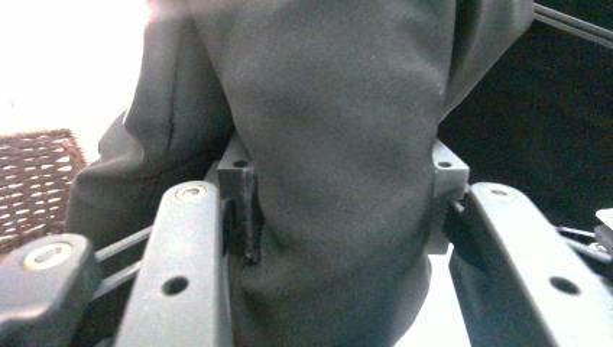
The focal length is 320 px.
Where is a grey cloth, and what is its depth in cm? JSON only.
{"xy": [334, 78], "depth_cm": 7.3}
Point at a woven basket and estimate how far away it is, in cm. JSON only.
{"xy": [41, 155], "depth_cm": 25.9}
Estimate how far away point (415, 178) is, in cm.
8.1
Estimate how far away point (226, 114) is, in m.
0.104
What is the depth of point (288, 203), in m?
0.080
